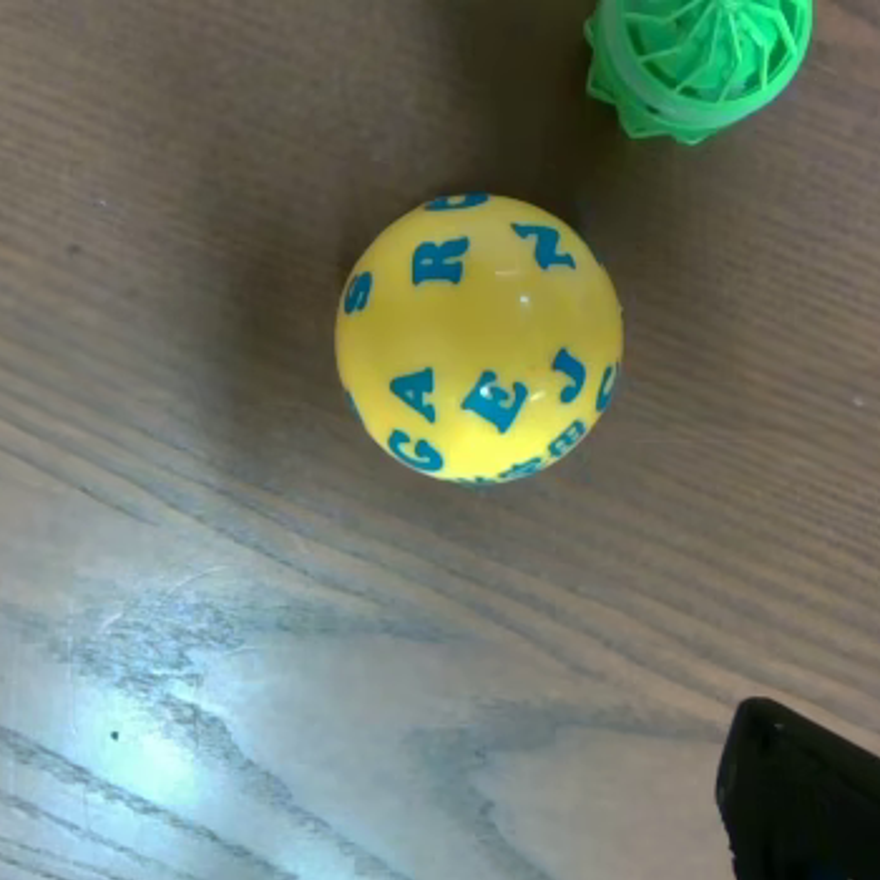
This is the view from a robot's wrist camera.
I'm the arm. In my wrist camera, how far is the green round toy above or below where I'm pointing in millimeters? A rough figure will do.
up by 72 millimeters
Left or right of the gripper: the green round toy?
right
